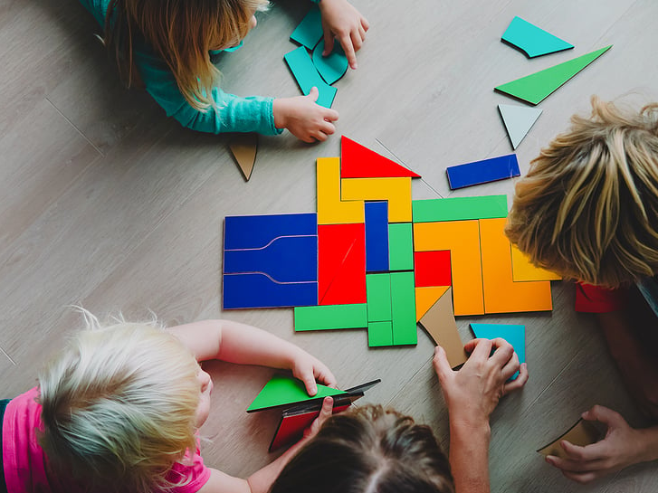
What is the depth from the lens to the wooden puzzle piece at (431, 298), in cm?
101.5
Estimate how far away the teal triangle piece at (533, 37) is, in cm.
109.2
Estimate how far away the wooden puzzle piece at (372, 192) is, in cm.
104.4
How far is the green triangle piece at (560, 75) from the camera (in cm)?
107.9
